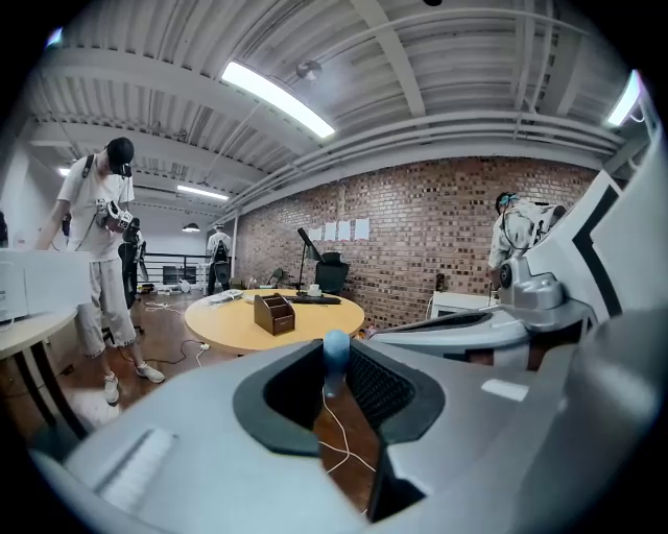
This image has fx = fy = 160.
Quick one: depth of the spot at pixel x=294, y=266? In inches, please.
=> 120.4in.
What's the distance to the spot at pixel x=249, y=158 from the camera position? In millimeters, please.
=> 2659mm.
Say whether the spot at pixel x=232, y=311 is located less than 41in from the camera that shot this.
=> Yes.
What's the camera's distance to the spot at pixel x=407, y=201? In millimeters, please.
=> 1855mm.
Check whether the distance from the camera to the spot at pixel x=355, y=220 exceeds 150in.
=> No.
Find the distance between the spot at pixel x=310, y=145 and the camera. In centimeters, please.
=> 224.4cm.
